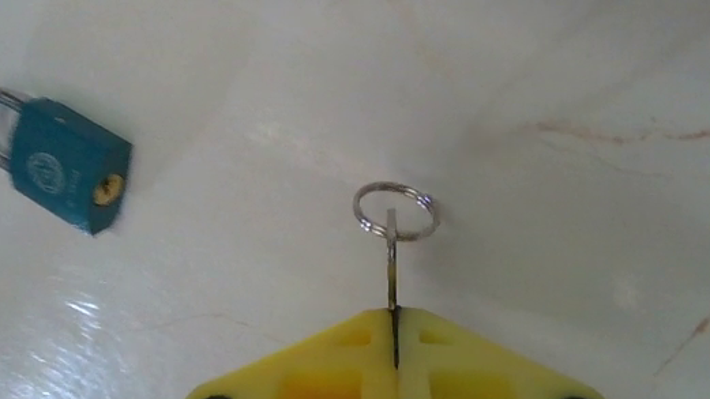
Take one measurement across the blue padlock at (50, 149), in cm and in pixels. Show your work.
Physical size ≈ 2.3 cm
Edge pixels: (25, 194), (73, 110)
Size in pixels = √((73 - 25)² + (194 - 110)²) = 97 px
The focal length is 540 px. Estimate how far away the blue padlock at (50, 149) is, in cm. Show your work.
Depth = focal length × physical size / size in pixels = 540 × 2.3 / 97 = 12.8 cm
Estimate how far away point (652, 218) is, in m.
0.088
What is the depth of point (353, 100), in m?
0.100
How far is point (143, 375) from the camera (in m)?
0.149
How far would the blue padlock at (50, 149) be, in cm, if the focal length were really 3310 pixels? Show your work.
Depth = focal length × physical size / size in pixels = 3310 × 2.3 / 97 = 78.5 cm
